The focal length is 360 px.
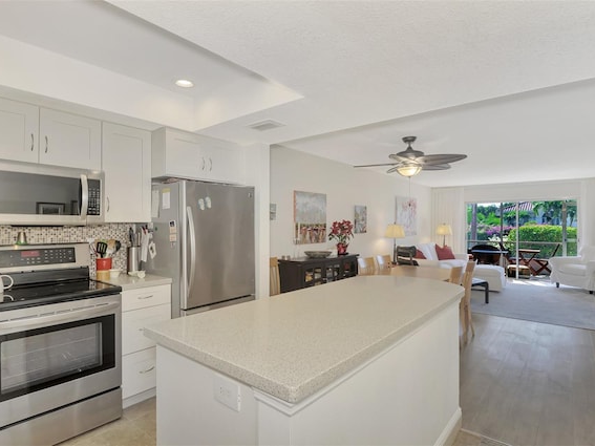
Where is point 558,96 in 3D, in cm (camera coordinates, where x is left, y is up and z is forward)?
(-210, 102, 286)

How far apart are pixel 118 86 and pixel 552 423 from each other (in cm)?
385

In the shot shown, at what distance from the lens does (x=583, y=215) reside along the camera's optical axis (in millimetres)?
7528

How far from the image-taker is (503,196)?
8.50 meters

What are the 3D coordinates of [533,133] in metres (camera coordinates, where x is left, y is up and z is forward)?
(-2.63, 0.99, 3.96)

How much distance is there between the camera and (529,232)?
8.47m

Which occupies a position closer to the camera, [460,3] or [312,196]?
[460,3]

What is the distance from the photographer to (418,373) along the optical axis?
1.73 metres

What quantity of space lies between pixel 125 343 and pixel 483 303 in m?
5.46

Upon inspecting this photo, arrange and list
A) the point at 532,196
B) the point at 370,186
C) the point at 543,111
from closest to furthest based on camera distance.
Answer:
1. the point at 543,111
2. the point at 370,186
3. the point at 532,196

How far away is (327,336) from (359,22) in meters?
1.30

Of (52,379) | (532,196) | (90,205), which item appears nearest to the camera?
(52,379)

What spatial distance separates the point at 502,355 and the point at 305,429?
11.2ft

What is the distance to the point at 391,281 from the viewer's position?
251 centimetres

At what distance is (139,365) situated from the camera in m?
2.66

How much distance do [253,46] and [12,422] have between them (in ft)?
8.08

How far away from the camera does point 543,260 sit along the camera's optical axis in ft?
27.2

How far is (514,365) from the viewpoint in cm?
338

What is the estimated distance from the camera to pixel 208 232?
9.86 ft

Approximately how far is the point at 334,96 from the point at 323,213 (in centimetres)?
295

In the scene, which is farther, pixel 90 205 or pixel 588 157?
pixel 588 157

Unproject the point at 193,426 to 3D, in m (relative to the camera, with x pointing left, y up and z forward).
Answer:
(0.38, -0.75, 1.31)

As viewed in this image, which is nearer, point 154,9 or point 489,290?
point 154,9
